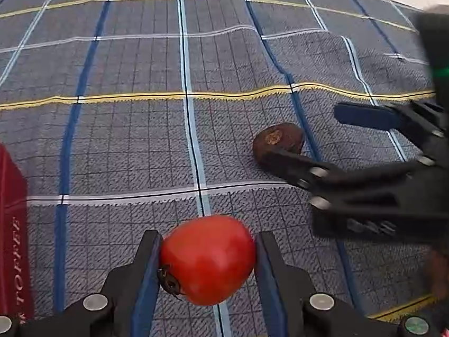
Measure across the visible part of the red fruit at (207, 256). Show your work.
Actual size ≈ 3.1 cm
Edges: (207, 216), (207, 306)
Size in pixels = 306 - 216 = 90 px
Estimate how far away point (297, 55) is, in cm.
36.1
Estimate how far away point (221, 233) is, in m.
0.105
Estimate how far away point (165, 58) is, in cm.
33.6
